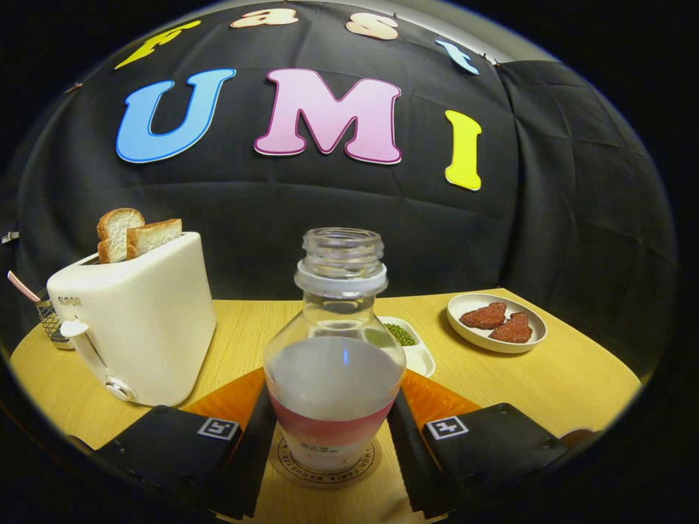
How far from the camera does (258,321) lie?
353 mm

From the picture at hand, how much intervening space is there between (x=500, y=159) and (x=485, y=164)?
0.121m

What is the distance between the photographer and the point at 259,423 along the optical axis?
7.1 centimetres

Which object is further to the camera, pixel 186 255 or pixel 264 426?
pixel 186 255

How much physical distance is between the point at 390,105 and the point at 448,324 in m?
0.632

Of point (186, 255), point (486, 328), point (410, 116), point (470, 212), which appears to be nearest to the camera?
point (186, 255)

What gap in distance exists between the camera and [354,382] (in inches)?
3.08

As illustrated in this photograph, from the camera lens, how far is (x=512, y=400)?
0.188 metres

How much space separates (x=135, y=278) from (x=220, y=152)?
0.430m

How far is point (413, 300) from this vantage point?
48.2 cm

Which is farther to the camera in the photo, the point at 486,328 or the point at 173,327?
the point at 486,328

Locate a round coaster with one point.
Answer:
(366, 466)

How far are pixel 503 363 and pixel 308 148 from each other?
1.974ft

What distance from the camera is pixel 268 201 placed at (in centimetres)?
48.1

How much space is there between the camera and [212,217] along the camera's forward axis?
0.448m

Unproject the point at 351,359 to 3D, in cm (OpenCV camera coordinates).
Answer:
(0.1, 4.1, 8.2)

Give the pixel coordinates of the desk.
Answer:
[556,379]

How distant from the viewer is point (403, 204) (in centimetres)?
59.3

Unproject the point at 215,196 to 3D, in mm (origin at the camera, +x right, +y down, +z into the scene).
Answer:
(-285, -165, 438)
